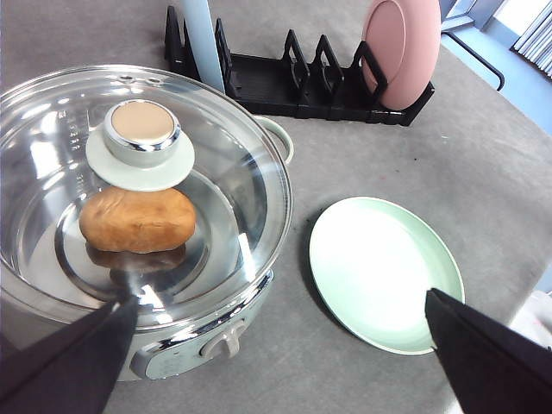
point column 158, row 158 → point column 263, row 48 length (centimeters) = 50.4
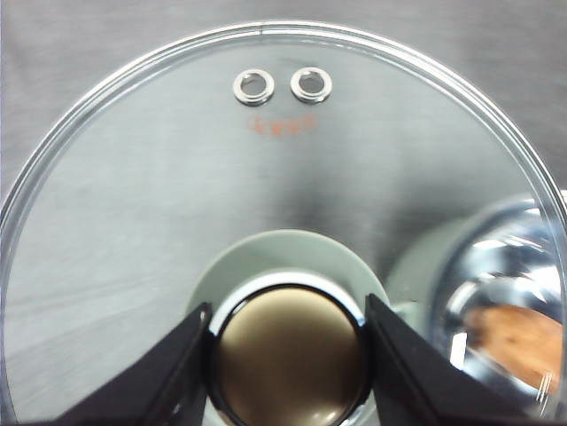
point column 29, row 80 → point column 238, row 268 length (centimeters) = 50.2
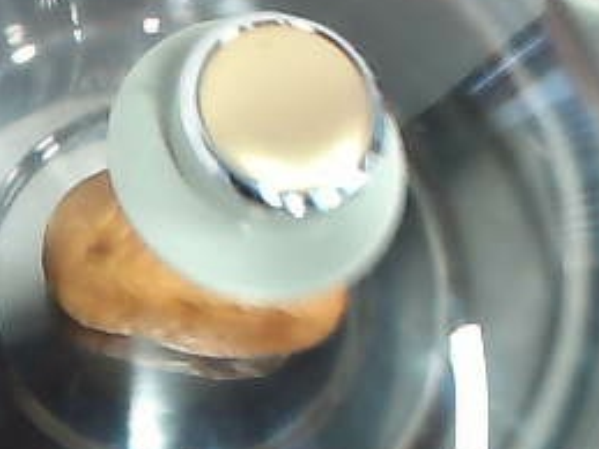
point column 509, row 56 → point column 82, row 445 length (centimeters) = 18.8
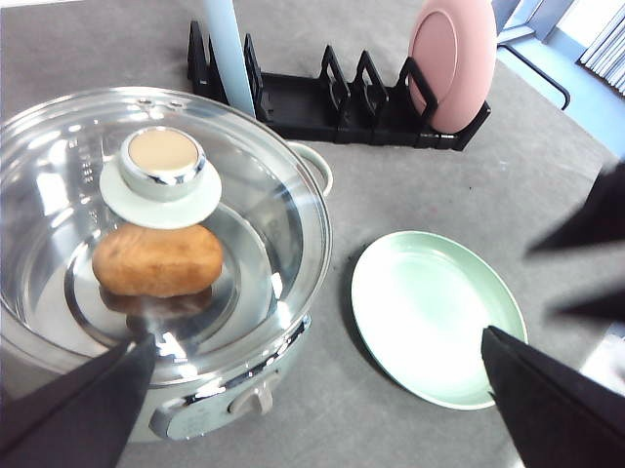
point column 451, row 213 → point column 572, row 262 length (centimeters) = 18.6
